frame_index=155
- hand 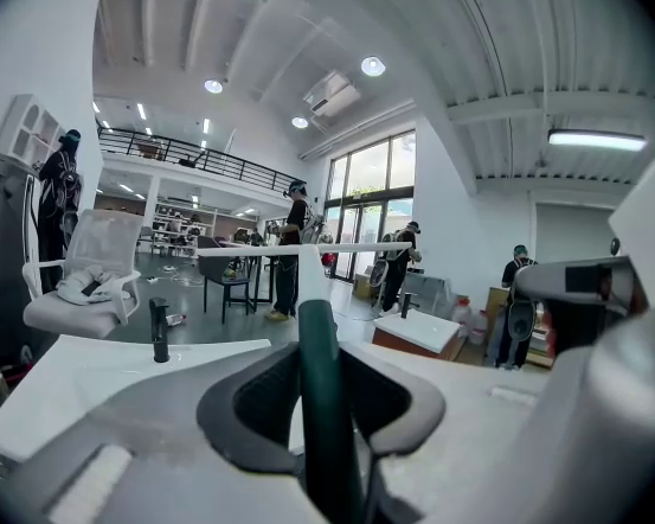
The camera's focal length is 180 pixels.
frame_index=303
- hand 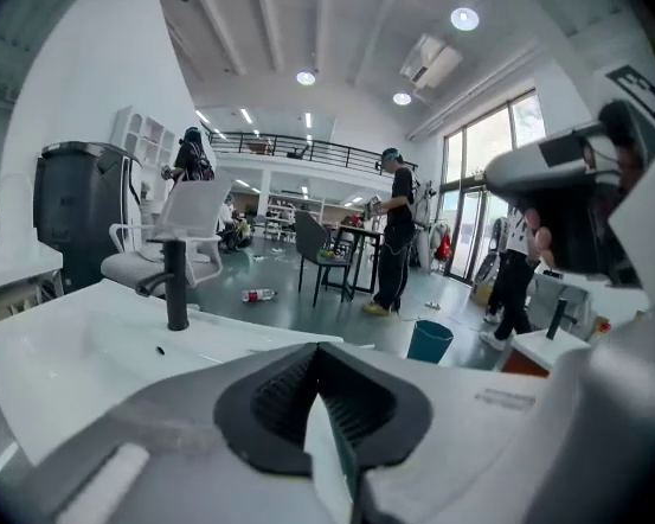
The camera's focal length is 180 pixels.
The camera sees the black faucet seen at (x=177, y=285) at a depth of 26 cm.
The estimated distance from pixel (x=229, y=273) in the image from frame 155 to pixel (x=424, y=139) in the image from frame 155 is 462 cm.
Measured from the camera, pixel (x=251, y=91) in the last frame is 468 cm away.
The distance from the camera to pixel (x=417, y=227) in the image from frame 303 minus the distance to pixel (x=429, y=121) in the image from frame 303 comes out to -274 cm.
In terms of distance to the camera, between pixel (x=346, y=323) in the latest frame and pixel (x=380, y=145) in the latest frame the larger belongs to pixel (x=380, y=145) in the latest frame.
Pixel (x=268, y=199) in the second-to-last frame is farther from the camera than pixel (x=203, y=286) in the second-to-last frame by 343 cm.
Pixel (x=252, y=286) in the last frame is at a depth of 173 cm.
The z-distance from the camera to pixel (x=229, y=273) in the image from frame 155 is 169 cm.
